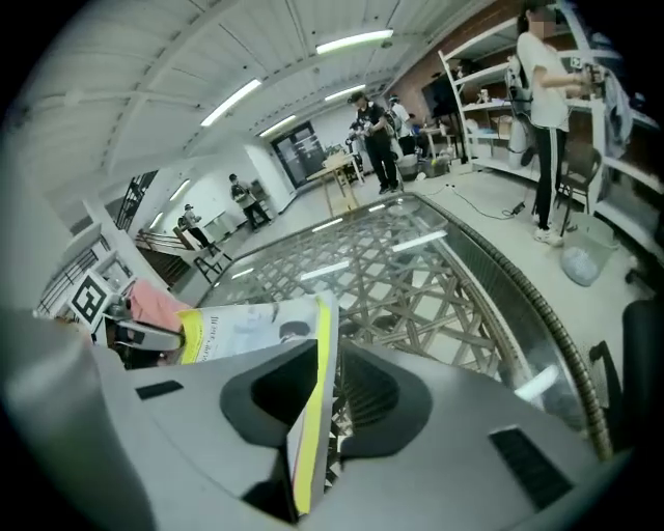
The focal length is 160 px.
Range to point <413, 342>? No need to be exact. 5 in.
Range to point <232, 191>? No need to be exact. 131 in.
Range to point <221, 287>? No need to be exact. 16 in.
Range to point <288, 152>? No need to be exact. 211 in.
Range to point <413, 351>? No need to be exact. 5 in.
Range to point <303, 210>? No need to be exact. 148 in.
